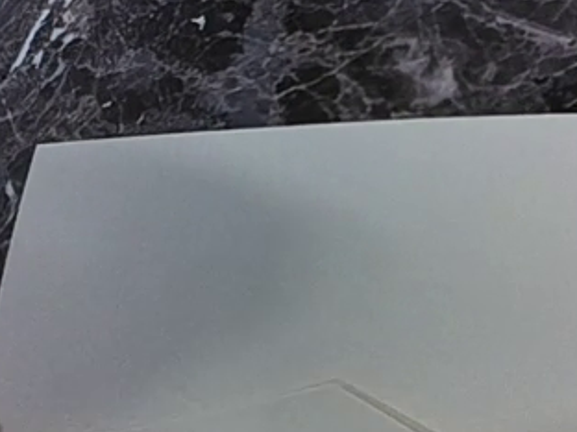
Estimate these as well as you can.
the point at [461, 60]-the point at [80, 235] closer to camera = The point at [461, 60]
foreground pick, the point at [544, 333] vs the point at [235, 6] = The point at [544, 333]
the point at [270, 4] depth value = 15.1 cm
